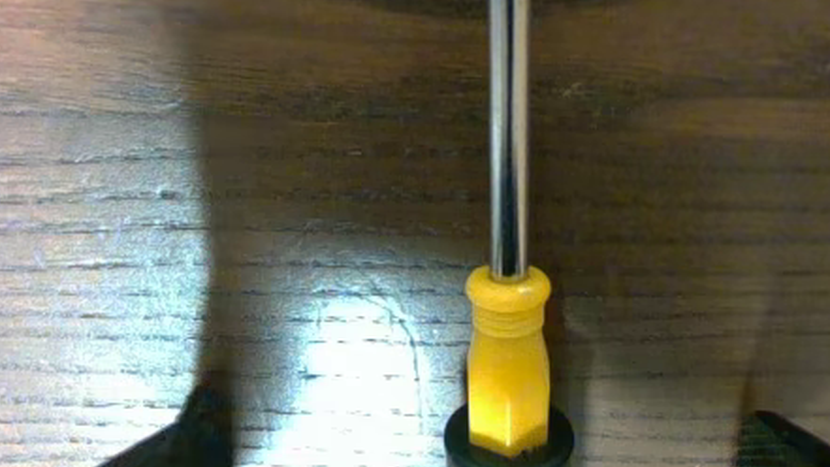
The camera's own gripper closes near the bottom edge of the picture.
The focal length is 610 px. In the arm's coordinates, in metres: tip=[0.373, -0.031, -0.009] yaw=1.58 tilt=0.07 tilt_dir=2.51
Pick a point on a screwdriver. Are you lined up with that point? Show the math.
Screwdriver: at (509, 434)
Going straight down, the gripper lands at: (475, 464)
Error right in the image ≈ 0.004 m
Error up in the image ≈ 0.015 m
Image right, in the arm's axes = (cos(yaw), sin(yaw)) = (cos(1.58), sin(1.58)) = (-0.009, 1.000)
Image up, in the arm's axes = (-sin(yaw), cos(yaw)) = (-1.000, -0.009)
Move = error right × image right + error up × image up = 0.004 × (-0.009, 1.000) + 0.015 × (-1.000, -0.009) = (-0.015, 0.004) m
Goal = tip + move = (0.373, -0.031) + (-0.015, 0.004) = (0.358, -0.027) m
Distance to move = √((-0.015)² + 0.004²) = 0.016 m
Lined up (within 0.02 m)? 0.016 < 0.02, so yes
